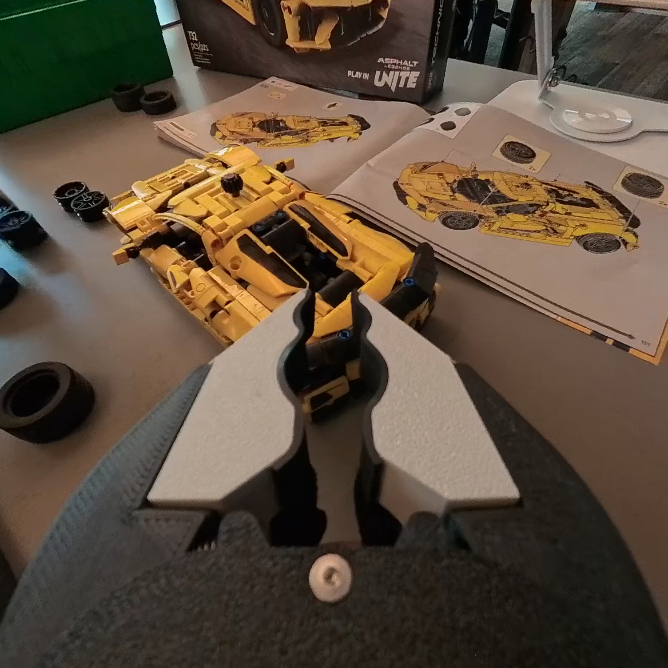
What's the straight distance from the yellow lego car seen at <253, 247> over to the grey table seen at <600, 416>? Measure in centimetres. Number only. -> 21.1
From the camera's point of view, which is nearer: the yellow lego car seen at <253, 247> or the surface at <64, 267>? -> yellow lego car seen at <253, 247>
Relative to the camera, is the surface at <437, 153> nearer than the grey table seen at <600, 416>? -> No
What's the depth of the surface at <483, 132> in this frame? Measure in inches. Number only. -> 13.1
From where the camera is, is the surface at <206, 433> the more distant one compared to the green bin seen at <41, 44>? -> No
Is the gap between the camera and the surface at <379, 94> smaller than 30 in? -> Yes
